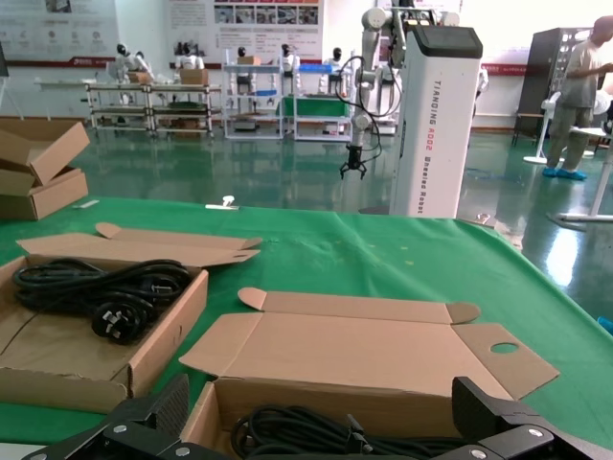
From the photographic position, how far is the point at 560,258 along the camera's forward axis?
227.3 centimetres

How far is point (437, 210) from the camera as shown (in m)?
1.58

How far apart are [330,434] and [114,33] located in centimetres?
675.0

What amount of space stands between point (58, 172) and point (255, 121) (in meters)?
4.92

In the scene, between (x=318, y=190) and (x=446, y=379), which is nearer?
(x=446, y=379)

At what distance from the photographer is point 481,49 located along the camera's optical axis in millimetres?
1411

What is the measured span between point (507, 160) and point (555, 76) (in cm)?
145.9

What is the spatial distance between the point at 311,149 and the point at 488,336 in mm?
4563

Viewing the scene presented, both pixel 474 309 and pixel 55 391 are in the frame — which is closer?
pixel 55 391

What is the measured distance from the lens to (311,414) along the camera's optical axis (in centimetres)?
28.6

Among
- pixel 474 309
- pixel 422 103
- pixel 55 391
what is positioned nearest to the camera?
pixel 55 391

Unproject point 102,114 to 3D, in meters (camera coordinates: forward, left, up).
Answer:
(5.589, 3.086, 1.760)

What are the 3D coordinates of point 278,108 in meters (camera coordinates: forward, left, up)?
(5.079, 0.408, 1.665)

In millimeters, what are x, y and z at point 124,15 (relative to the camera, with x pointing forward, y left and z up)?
(5493, 2729, 3196)

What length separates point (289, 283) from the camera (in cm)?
53.3

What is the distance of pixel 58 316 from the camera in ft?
1.46

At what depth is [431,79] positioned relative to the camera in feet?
4.65

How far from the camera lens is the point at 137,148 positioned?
471.4 cm

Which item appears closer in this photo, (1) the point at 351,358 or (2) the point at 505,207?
(1) the point at 351,358

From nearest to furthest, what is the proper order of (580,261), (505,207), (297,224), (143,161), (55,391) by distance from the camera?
(55,391) → (297,224) → (580,261) → (505,207) → (143,161)

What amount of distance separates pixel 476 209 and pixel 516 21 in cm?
379.9

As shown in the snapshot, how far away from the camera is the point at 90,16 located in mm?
5450

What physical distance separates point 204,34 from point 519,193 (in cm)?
484.4
